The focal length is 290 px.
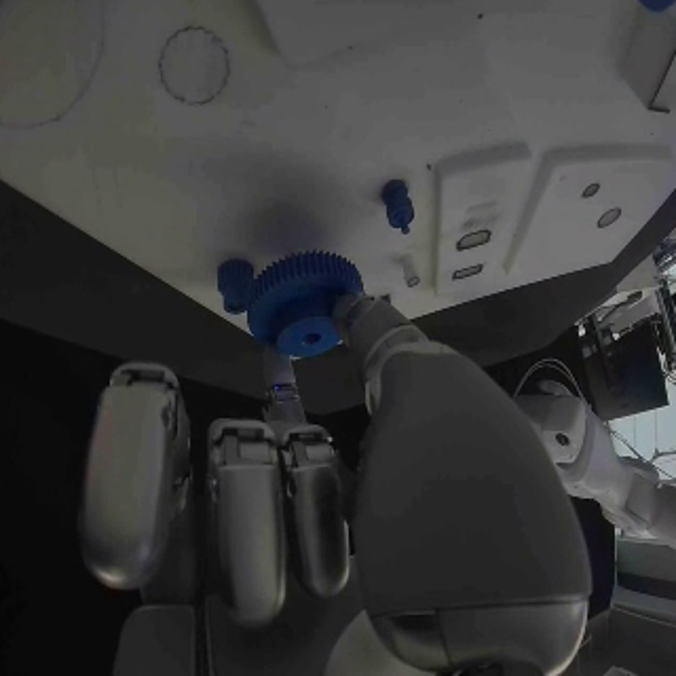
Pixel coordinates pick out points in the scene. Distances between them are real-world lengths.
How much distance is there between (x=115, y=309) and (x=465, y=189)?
226 millimetres

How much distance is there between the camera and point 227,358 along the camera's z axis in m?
0.28

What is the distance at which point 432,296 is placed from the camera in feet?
0.84

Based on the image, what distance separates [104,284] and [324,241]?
0.14 meters

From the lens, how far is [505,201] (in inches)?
5.72

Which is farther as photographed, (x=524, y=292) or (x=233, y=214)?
(x=524, y=292)

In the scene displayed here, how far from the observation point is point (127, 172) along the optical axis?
0.09 m

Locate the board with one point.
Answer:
[379, 60]

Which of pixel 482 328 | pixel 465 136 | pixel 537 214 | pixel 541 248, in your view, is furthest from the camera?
pixel 482 328

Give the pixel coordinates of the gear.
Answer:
(296, 301)

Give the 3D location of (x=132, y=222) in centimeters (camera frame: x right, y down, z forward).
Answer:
(-9.8, -4.8, 11.3)

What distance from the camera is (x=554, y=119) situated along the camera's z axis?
0.337 ft

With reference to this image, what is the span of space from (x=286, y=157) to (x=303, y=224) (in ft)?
0.13

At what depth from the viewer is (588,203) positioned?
0.14 m

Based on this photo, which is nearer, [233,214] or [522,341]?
[233,214]

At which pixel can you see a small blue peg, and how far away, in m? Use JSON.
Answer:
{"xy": [400, 205], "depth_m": 0.134}

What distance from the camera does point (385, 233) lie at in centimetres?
17.1

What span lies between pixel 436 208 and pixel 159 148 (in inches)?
5.37

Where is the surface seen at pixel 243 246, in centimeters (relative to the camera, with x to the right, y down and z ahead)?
(-5.2, -4.2, 15.1)

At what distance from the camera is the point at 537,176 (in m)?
0.13
